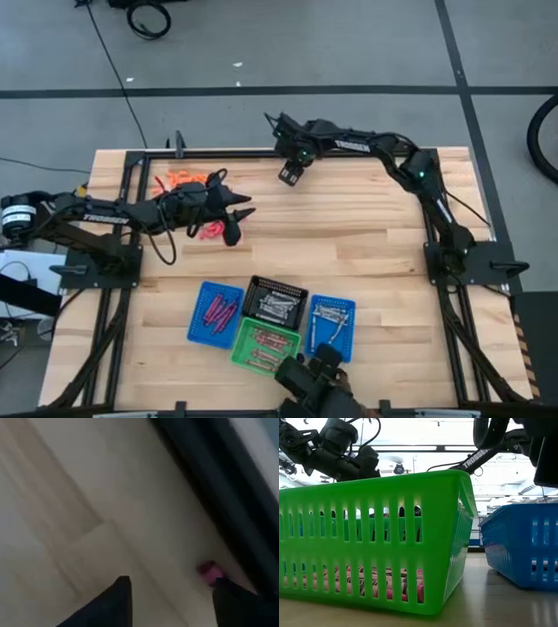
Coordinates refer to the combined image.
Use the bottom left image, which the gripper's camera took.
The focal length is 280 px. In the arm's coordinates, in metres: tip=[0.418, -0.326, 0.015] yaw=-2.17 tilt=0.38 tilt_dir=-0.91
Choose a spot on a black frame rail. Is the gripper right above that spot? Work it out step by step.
Black frame rail: at (233, 514)
Spot straight below the gripper: (170, 583)
Gap right in the image ≈ 0.020 m
Gap up in the image ≈ 0.029 m
Image right, in the arm's axes = (cos(yaw), sin(yaw)) = (cos(-2.17), sin(-2.17)) = (-0.564, -0.826)
Image up, in the arm's axes = (-sin(yaw), cos(yaw)) = (0.826, -0.564)
Move = gap right · image right + gap up · image up = 0.020 · (-0.564, -0.826) + 0.029 · (0.826, -0.564) = (0.013, -0.033) m
Target = tip + move = (0.418, -0.326) + (0.013, -0.033) = (0.431, -0.359) m
Distance to move = √(0.013² + (-0.033)²) = 0.035 m
Lined up (within 0.02 m)? 0.035 ≥ 0.02, so no
